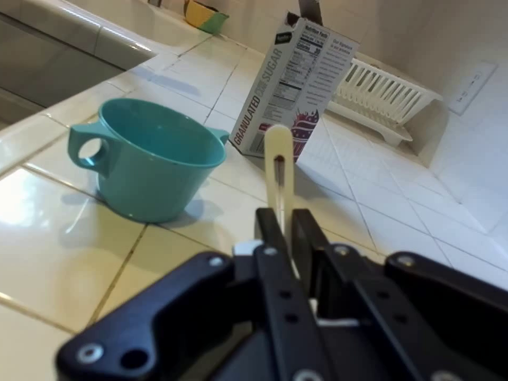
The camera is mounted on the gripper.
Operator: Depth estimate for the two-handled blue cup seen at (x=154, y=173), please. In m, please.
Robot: Approximately 0.250 meters
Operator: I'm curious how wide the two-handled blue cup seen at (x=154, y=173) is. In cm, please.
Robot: Approximately 9.2 centimeters
